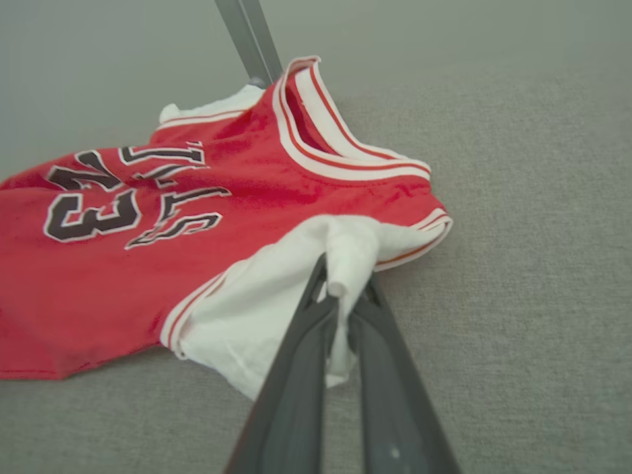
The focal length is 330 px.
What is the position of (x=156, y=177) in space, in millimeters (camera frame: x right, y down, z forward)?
(-121, -45, 251)

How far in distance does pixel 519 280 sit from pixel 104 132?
18.68 inches

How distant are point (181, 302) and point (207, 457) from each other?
0.080 m

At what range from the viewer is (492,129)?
24.1 centimetres

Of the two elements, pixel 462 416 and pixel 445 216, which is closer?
pixel 462 416

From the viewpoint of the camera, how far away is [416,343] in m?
0.165

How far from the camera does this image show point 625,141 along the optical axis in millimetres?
206

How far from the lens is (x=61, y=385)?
20.6cm

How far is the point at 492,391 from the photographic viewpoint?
0.146 m

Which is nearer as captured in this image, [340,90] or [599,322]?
[599,322]

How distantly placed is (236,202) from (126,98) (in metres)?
0.692

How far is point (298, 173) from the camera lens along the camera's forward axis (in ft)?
0.783

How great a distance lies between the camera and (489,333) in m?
0.159

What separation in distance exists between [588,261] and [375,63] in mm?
589

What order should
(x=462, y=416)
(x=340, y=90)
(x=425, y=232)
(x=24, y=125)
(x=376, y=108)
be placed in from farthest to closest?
1. (x=24, y=125)
2. (x=340, y=90)
3. (x=376, y=108)
4. (x=425, y=232)
5. (x=462, y=416)

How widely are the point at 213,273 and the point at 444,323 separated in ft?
0.451

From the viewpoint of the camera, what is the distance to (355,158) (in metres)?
0.236

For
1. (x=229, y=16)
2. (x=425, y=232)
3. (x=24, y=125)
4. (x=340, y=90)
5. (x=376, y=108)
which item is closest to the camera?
(x=425, y=232)

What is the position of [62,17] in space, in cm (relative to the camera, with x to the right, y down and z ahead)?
(-48.5, -42.0, 61.0)

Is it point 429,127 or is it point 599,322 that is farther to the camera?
point 429,127

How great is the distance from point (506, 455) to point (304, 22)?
672 millimetres

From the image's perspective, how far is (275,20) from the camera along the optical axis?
58.9cm

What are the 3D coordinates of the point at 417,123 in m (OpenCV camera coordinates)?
(0.084, -0.094, 0.265)
